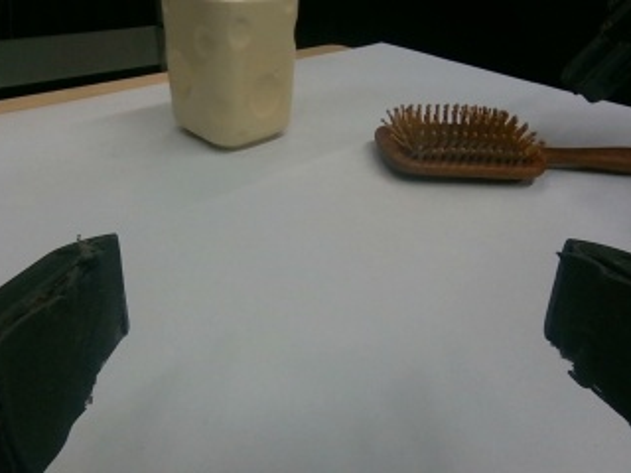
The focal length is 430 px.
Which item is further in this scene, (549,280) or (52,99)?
(52,99)

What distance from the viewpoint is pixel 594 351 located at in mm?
81

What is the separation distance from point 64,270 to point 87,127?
33.9 centimetres

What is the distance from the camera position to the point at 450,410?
0.17 metres

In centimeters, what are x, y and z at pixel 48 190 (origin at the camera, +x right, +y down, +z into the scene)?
(-17.8, -3.1, 27.5)

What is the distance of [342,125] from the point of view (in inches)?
16.18

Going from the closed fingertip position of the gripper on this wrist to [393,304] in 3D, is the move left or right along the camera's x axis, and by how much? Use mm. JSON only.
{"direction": "right", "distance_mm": 35}

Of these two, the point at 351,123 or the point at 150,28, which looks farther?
the point at 150,28

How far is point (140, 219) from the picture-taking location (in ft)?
0.85

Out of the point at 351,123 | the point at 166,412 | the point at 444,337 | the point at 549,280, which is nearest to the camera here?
the point at 166,412

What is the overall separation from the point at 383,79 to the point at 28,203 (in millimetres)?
430

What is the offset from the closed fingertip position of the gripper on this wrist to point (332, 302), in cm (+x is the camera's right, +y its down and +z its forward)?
(0.4, 2.6, 10.4)

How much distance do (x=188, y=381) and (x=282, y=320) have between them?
0.05 m

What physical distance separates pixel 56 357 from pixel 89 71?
1.87m

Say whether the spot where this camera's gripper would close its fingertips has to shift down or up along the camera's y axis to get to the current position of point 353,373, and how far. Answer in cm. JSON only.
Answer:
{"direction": "down", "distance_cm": 5.1}

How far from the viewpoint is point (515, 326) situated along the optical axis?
218mm

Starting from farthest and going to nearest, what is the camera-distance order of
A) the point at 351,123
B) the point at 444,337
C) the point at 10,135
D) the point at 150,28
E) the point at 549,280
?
the point at 150,28, the point at 351,123, the point at 10,135, the point at 549,280, the point at 444,337

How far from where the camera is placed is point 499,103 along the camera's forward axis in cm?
50.6

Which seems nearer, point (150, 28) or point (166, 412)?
point (166, 412)

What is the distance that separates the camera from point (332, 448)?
0.515 ft

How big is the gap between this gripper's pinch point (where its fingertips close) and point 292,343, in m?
0.09

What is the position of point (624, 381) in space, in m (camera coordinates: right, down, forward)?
(0.053, 0.025, 0.075)

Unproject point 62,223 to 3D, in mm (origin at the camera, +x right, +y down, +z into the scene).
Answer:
(-151, -8, 247)

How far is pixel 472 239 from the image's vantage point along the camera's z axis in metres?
0.28

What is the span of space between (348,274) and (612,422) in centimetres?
13.0

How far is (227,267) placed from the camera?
23.2 cm
